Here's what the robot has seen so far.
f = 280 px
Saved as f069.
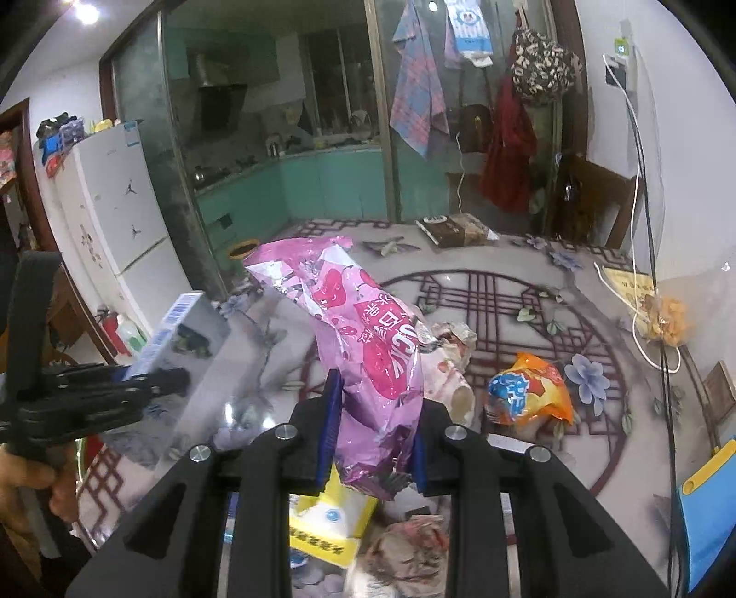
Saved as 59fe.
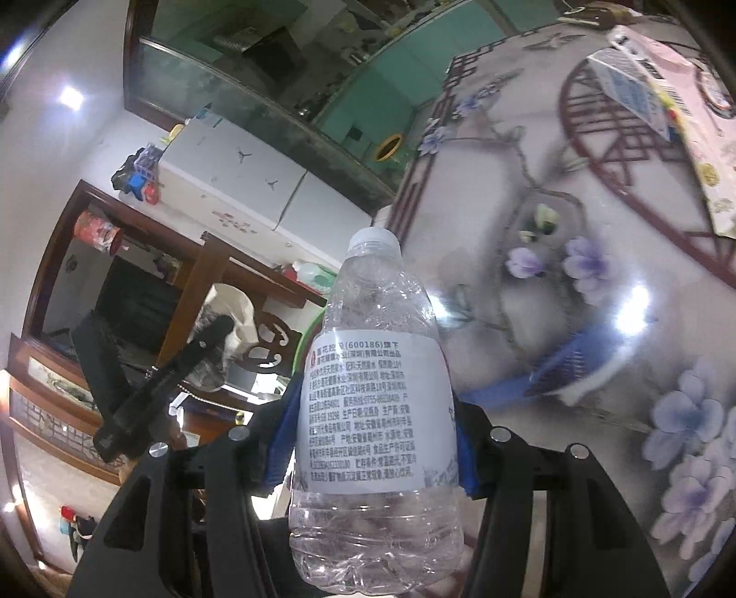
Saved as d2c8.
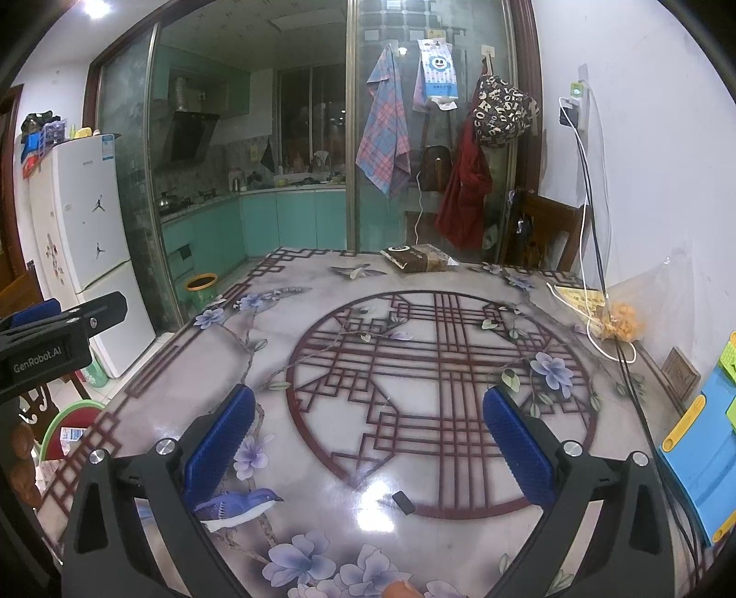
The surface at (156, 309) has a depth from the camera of 64.6in.
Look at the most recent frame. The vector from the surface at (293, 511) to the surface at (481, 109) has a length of 44.3in.
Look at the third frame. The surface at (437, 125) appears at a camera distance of 36.8in.
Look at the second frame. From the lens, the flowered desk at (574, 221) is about 6.5in away.
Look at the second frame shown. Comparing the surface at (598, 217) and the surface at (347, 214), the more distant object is the surface at (347, 214).
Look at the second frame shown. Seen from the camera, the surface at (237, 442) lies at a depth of 2.8in.
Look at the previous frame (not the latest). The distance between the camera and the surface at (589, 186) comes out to 6.2in.
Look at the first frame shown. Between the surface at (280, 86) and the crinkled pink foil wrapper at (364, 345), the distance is 142.1in.
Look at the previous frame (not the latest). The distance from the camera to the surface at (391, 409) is 3.2in.
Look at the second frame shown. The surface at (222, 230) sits 68.3in from the camera.
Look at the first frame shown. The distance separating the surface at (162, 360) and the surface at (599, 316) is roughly 22.4in.
